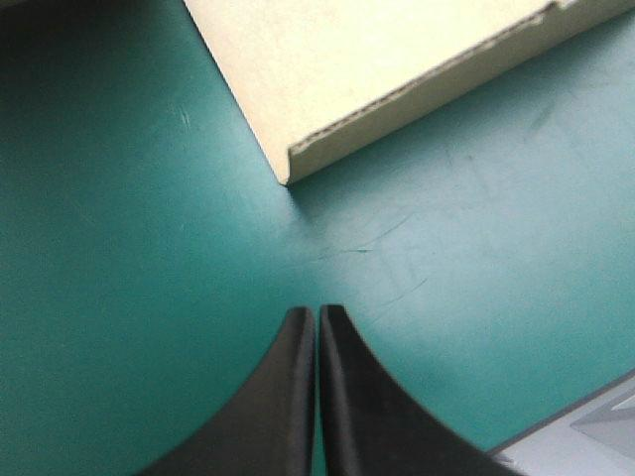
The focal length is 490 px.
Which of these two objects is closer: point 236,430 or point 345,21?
point 236,430

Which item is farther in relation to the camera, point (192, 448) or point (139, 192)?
point (139, 192)

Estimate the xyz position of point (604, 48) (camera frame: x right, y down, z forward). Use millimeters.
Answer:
(119, -68, 203)

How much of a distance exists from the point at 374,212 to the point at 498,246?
5.0 centimetres

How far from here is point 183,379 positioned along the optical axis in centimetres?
18.6

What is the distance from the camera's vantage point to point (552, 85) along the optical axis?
201 mm

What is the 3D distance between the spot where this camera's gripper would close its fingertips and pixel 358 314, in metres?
0.072

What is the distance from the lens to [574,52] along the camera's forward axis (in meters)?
0.202

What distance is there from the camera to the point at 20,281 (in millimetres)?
188

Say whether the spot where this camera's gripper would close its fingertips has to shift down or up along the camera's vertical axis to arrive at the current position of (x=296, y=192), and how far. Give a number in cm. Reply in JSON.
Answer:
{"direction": "up", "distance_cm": 4.0}

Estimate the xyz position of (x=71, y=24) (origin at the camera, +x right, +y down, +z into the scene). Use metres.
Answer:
(-0.096, -0.076, 0.198)

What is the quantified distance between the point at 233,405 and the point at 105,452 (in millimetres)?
137

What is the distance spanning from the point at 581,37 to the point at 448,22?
0.055 metres

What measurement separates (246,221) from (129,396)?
3.07 inches

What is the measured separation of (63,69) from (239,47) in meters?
0.070

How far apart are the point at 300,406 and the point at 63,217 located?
0.496 feet

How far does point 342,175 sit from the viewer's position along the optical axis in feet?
0.640

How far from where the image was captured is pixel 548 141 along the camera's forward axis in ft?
0.651

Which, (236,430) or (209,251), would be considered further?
(209,251)

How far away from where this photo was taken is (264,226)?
0.192m

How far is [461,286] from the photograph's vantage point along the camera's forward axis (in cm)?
19.2

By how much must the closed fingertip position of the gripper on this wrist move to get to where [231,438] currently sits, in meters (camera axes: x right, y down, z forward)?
(-0.013, -0.001, -0.054)

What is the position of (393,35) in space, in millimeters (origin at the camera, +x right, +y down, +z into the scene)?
(32, -73, 200)

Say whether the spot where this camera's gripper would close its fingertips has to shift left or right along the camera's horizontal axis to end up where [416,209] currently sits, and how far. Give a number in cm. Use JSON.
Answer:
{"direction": "right", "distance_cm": 3.9}

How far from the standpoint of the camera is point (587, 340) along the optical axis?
0.626 ft
